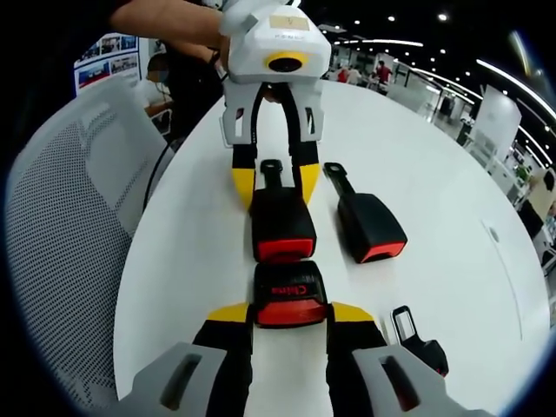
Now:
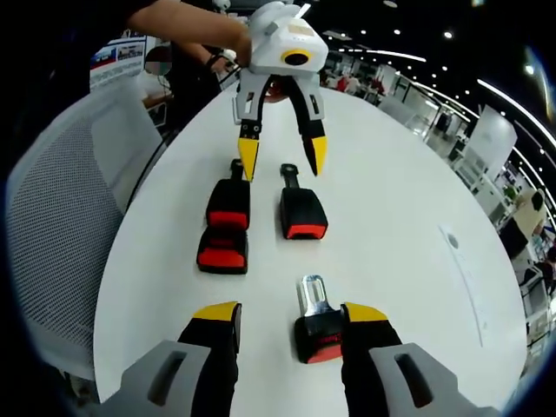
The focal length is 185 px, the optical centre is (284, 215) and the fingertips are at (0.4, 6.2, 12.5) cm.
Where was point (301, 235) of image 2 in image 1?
[376, 256]
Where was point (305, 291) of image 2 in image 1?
[393, 327]
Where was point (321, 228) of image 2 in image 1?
[399, 246]
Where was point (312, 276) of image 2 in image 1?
[399, 308]
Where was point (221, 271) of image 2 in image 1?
[293, 326]
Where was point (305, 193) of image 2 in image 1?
[367, 200]
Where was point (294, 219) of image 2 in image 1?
[370, 238]
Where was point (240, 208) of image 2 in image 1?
[298, 232]
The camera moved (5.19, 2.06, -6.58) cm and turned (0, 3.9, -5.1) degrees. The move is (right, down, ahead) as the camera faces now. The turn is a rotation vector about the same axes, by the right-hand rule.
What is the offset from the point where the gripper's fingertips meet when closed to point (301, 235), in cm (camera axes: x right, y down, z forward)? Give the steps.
Same point in image 1: (376, 256)
Lens distortion: too large to triangulate
Depth by eye ≈ 23.1 cm
Right of the camera = (x - centre x) * depth / focal length = (301 - 284) * 23.1 / 185 = 2.1 cm
Down from the camera = (y - centre y) * depth / focal length = (235 - 215) * 23.1 / 185 = 2.5 cm
From the fingertips = (right, down, depth) - fingertips = (2.1, 2.5, 23.1) - (0.4, 6.2, 12.5) = (1.7, -3.7, 10.6) cm
Would closing now pinch that exact spot? no
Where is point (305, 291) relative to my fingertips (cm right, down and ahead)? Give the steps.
Same point in image 1: (393, 327)
Lens distortion: too large to triangulate
Depth by eye ≈ 19.1 cm
Right of the camera ≈ 2.3 cm
Down from the camera ≈ 8.4 cm
From the fingertips = (right, down, depth) - fingertips = (2.3, 8.4, 19.1) - (0.4, 6.2, 12.5) = (1.9, 2.2, 6.6) cm
Would closing now pinch that exact spot? no
